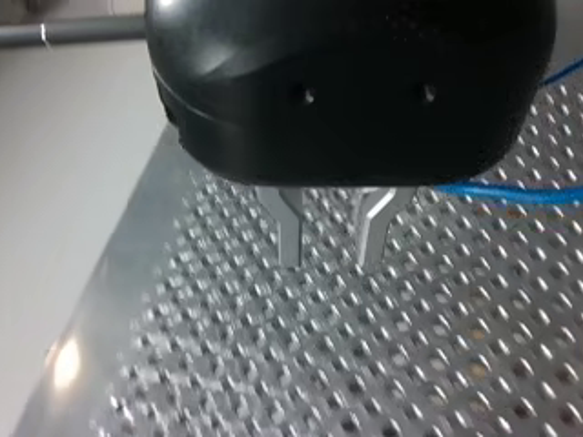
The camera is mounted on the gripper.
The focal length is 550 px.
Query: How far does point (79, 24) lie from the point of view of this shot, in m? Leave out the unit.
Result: 0.672
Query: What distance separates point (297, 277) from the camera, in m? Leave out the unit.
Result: 0.340
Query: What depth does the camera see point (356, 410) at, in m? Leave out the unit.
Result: 0.280
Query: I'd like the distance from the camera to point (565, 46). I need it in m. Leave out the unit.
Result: 0.420
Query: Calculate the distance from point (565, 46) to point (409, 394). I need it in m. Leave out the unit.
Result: 0.296
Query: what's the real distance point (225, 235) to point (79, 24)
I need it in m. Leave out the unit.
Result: 0.437
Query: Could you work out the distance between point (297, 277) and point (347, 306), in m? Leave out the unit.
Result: 0.037
